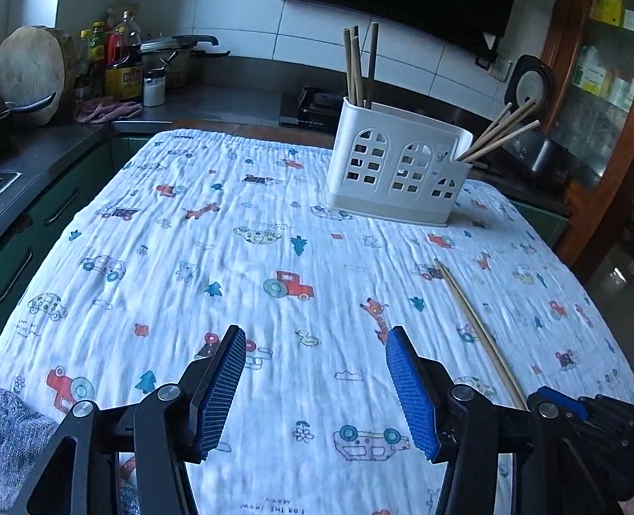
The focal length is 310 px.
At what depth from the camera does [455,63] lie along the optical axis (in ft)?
3.327

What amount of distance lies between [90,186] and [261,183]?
1.569ft

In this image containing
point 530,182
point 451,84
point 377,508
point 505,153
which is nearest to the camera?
point 377,508

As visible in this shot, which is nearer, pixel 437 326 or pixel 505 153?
pixel 437 326

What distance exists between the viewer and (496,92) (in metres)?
1.093

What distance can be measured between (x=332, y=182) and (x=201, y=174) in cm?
19.3

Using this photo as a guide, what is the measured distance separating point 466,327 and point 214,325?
242 mm

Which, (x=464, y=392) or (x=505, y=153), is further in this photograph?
(x=505, y=153)

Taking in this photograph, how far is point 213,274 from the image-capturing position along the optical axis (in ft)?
0.907

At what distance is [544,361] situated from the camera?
264 mm

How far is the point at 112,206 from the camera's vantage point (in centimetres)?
31.7

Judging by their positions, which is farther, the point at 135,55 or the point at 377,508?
the point at 135,55

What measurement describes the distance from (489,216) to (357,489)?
1.744 ft

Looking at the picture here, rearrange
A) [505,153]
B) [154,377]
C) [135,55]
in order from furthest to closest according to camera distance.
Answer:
[505,153] > [135,55] > [154,377]

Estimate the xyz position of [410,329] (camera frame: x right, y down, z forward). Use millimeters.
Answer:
(87, 67, 274)

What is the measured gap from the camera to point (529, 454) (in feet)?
0.178

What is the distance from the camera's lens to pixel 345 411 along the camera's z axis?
201 mm

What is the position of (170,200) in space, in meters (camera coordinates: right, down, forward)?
(-0.186, -0.072, 0.355)

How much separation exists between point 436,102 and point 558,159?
0.559 m

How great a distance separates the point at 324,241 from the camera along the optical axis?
34.6cm

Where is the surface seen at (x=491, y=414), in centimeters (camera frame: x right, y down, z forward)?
(4.7, 4.2, 6.5)

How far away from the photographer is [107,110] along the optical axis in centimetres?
57.5

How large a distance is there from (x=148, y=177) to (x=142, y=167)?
0.036m
